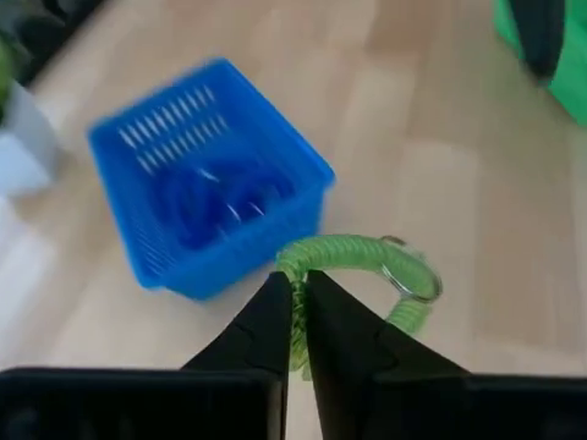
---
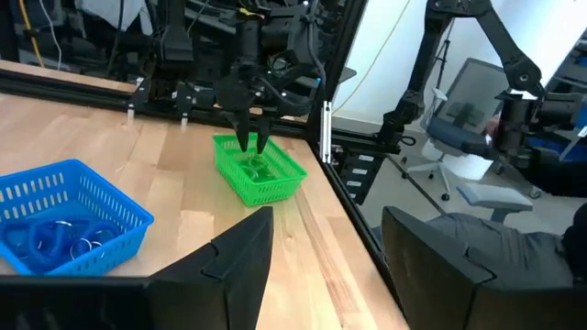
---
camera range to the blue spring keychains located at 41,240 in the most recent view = 0.32 m
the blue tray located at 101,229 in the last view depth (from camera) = 0.35 m
